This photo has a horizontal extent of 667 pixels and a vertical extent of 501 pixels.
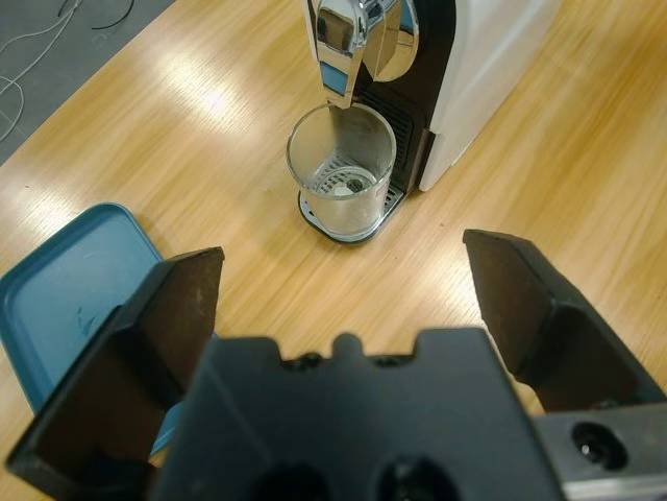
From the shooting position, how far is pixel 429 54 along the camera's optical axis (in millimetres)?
150

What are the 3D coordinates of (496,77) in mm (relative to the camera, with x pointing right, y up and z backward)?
(113, 139, -222)

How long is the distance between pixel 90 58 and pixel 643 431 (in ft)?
6.683

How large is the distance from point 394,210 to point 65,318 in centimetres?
33.9

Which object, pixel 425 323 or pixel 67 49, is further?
pixel 67 49

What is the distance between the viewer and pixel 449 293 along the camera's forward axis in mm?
283

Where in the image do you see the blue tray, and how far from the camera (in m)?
(73, 293), 0.305 m

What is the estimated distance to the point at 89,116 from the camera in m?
0.357

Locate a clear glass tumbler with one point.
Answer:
[343, 172]

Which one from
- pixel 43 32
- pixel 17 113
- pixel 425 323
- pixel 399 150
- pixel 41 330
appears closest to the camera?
pixel 399 150

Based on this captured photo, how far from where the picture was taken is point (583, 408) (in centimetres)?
6.9

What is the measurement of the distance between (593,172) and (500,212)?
10.2 cm

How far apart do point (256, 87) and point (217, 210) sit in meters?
0.154

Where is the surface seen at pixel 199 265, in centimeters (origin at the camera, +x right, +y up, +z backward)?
(-4.6, 0.2, -10.1)

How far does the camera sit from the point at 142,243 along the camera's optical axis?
0.313 metres

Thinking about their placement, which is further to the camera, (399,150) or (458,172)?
(458,172)

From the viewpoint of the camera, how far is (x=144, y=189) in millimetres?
330

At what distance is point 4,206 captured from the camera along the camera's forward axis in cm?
33.5

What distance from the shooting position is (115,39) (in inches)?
54.64
